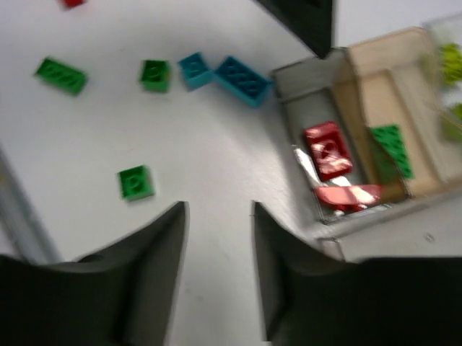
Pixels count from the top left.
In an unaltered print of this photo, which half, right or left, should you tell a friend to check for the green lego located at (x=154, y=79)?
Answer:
left
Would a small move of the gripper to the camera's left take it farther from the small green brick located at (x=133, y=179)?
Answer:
no
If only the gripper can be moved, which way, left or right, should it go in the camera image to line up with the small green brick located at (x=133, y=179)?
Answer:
left
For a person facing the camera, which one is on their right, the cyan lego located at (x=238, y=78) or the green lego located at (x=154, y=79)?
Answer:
the green lego
